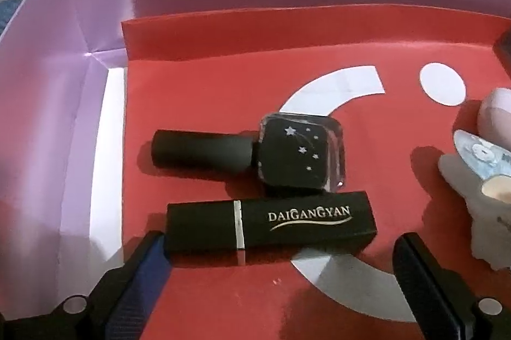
Give the pixel coordinates of the open pink box.
=> x=11, y=126
Depth of the black star-printed nail polish bottle at x=251, y=156 from the viewer?
=> Around 130 mm.
